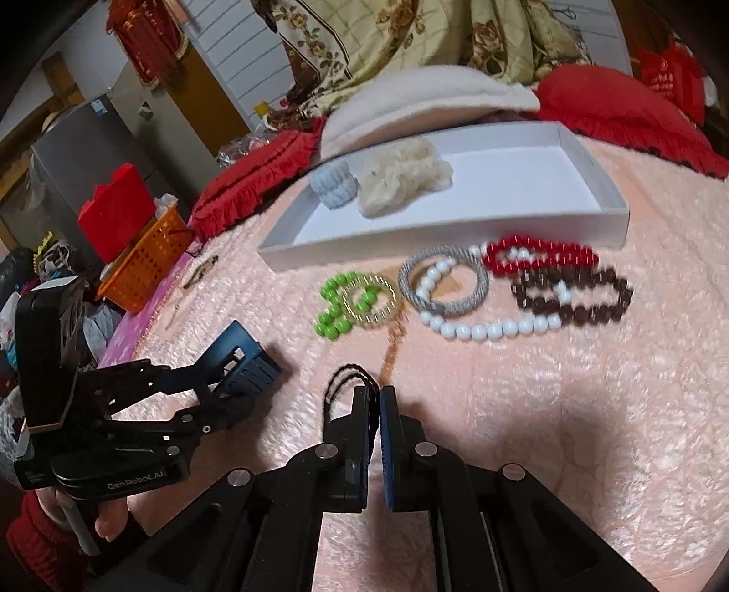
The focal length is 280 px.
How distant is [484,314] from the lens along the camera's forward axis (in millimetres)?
160

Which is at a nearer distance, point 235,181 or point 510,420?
point 510,420

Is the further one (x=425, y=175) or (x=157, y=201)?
(x=157, y=201)

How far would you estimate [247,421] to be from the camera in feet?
0.602

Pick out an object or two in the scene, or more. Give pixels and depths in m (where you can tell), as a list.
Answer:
- black hair tie [339,375]
- white tray [455,232]: 0.184 m
- pale blue scrunchie [332,184]: 0.299 m
- cream scrunchie [401,175]: 0.244 m
- orange basket [146,259]: 0.505 m

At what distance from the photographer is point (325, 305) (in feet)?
0.733

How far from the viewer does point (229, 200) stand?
43.7cm

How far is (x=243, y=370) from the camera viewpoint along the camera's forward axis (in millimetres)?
169

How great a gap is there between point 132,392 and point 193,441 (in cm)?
8.0

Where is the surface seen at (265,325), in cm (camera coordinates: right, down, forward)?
(-9.2, 0.2, 24.2)

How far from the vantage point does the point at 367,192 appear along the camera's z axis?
0.262 m

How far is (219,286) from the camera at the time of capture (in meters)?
0.338

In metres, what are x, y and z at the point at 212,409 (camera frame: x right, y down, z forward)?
(-0.094, 0.052, 0.146)

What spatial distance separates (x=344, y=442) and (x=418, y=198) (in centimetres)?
24.9

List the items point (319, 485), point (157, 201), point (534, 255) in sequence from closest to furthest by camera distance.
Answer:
1. point (319, 485)
2. point (534, 255)
3. point (157, 201)

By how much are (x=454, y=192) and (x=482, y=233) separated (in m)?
0.096

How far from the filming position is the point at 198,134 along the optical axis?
108.8cm

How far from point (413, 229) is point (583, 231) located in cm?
12.5
